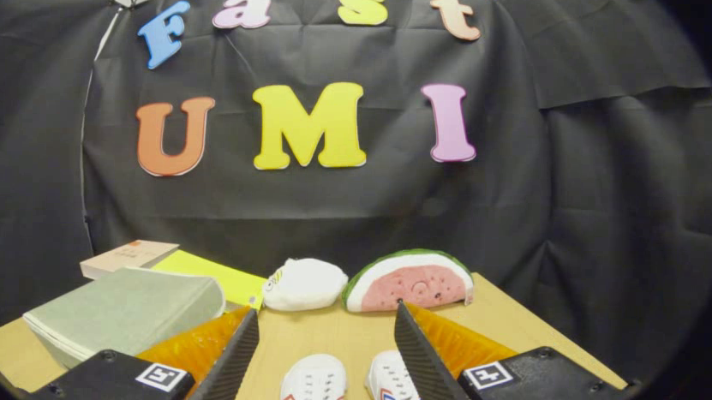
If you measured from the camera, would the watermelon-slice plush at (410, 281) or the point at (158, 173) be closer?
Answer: watermelon-slice plush at (410, 281)
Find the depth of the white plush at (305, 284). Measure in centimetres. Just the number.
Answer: 50.1
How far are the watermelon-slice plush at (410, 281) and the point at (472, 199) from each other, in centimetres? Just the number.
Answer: 41.8
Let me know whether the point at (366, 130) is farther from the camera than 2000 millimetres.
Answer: No.
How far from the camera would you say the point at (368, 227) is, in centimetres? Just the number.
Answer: 75.9
